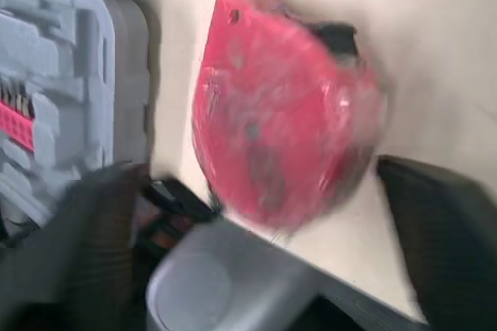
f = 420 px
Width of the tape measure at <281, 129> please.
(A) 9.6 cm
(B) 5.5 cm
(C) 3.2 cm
B
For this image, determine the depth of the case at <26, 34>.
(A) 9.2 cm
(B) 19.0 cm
B
